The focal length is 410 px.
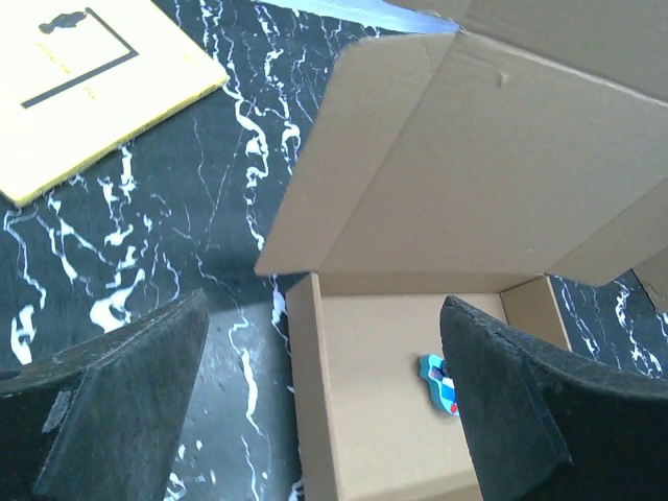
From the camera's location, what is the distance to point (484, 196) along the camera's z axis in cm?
27.4

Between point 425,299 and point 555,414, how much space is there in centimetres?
34.3

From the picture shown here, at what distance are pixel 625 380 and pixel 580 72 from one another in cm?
19.7

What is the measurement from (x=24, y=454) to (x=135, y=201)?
29.5 centimetres

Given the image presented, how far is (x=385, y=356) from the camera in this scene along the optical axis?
369mm

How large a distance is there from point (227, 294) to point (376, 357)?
0.467 ft

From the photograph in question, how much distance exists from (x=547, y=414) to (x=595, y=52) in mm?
207

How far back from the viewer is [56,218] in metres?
0.298

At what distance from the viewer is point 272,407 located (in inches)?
12.36

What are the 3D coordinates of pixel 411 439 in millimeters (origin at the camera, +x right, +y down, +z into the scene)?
(74, 161, 351)

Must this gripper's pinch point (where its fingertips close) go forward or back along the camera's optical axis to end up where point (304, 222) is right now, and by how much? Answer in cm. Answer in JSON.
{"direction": "forward", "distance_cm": 9.0}

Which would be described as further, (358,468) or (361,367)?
(361,367)

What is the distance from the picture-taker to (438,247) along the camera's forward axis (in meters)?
0.312

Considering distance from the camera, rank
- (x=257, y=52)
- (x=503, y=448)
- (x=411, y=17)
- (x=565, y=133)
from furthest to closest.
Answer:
(x=411, y=17), (x=257, y=52), (x=565, y=133), (x=503, y=448)

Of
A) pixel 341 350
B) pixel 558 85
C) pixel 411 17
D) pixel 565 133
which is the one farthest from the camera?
pixel 411 17

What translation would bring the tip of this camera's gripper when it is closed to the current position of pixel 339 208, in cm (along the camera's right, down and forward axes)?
(1.0, -4.5, 9.1)

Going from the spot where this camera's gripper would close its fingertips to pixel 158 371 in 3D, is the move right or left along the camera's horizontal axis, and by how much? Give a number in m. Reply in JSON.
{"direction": "left", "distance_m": 0.043}

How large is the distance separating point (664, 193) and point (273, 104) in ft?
1.148

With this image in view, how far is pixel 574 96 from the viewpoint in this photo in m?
0.223

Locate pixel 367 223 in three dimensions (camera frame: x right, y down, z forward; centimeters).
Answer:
(2.7, -1.9, 26.4)

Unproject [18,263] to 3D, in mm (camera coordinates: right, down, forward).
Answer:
(-212, 7, 277)

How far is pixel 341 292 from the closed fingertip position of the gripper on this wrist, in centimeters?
21.1

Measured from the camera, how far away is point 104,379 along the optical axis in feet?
0.270

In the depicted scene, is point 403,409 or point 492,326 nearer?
point 492,326

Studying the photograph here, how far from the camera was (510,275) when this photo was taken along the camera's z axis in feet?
1.281

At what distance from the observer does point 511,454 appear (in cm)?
9.0

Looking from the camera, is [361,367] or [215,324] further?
[361,367]
